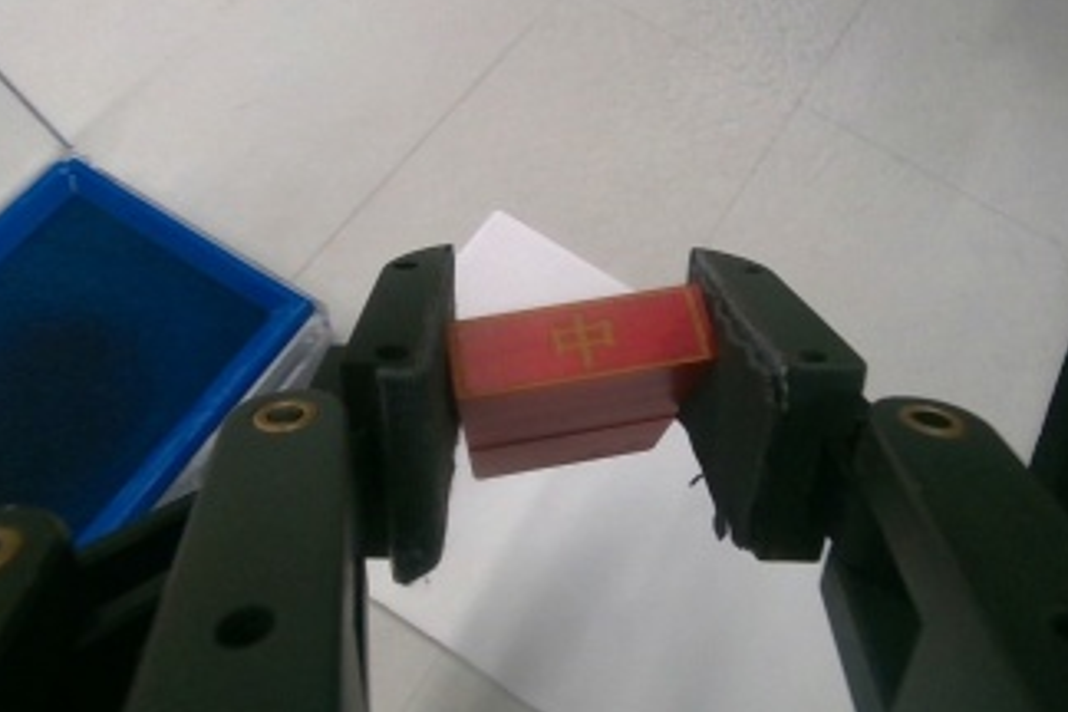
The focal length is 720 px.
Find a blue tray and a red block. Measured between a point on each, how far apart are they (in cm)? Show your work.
Blue tray: at (37, 387), depth ≈ 16.9 cm
Red block: at (575, 374), depth ≈ 9.4 cm
Difference in the image plane ≈ 12.2 cm
Depth difference = 16.9 - 9.4 = 7.5 cm
Total distance = √(difference in the image plane² + depth difference²) = √(12.2² + 7.5²) = 14.3 cm
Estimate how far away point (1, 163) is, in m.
0.208
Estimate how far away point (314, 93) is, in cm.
22.8
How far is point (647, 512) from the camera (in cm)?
18.1
